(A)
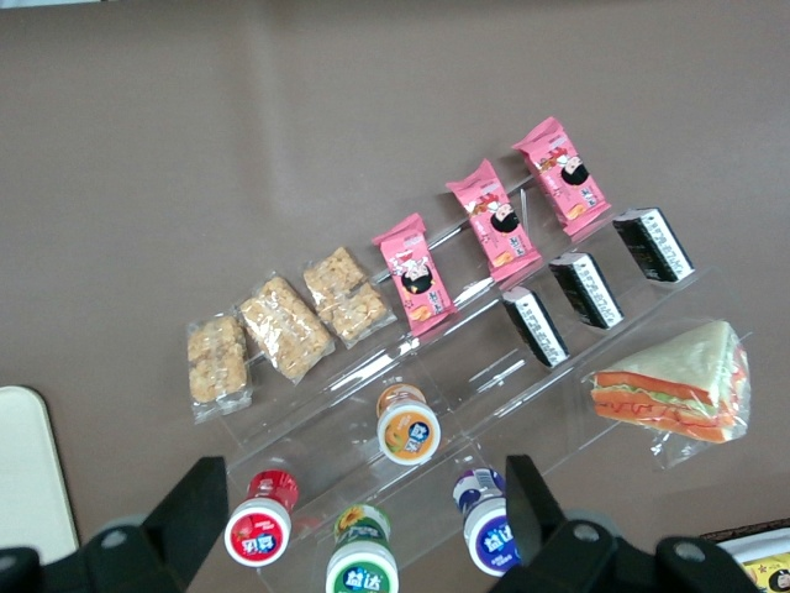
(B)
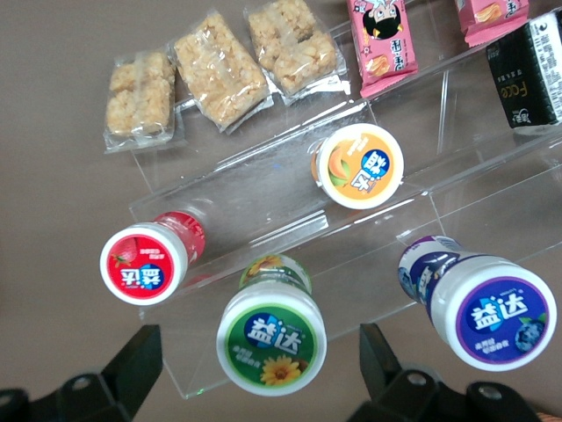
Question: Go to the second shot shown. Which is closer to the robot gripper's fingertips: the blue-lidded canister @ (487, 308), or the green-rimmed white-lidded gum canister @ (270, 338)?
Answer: The green-rimmed white-lidded gum canister

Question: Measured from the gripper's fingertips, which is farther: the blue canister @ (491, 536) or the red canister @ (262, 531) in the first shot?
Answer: The red canister

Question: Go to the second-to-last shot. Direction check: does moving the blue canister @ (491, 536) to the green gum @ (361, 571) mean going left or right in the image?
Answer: Left

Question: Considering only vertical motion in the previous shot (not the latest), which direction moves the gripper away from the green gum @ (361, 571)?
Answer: Up

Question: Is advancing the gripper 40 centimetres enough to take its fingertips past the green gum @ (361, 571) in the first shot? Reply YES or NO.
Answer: YES

